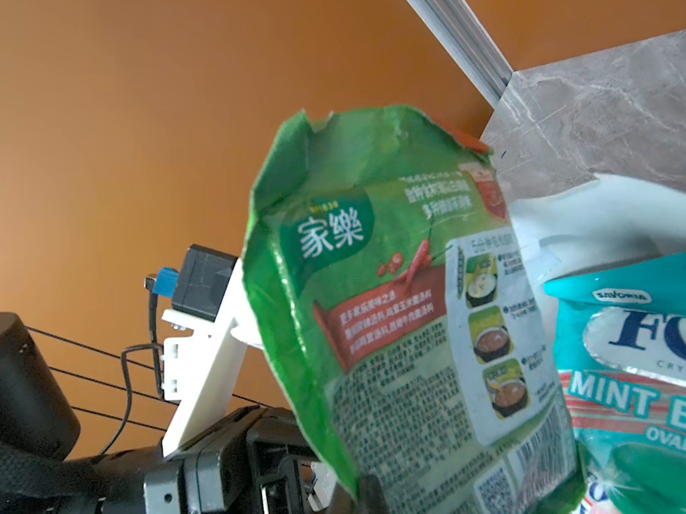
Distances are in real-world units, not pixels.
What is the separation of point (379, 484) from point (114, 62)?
513mm

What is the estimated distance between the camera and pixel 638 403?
5.69 inches

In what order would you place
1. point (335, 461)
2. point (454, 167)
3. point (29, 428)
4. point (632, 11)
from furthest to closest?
point (632, 11) > point (29, 428) > point (454, 167) > point (335, 461)

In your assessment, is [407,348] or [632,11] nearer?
[407,348]

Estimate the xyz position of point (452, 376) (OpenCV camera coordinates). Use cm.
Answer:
(3.1, 3.2, 10.5)

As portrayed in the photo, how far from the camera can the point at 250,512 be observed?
0.519 feet

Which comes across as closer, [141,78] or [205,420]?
[205,420]

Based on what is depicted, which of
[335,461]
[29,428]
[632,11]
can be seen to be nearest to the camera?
[335,461]

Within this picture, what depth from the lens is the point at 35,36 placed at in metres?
0.416

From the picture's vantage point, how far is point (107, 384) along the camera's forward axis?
506 millimetres

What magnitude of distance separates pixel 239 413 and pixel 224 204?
0.363 m

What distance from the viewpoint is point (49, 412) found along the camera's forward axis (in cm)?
16.9

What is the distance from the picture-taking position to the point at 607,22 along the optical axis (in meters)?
0.484

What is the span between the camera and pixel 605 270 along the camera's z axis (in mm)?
169

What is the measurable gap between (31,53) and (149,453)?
0.433 meters

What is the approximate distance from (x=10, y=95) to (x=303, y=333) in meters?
0.502

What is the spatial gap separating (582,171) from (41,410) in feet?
1.762

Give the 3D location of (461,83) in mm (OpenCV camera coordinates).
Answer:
(198, -269, 643)

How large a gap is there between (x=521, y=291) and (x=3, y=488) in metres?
0.202

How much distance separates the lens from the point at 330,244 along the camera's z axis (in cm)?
9.1

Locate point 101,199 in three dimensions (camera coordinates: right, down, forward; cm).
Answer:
(-28.3, -6.2, 46.5)

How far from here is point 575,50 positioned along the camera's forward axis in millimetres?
545

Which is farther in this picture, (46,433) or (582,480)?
(46,433)
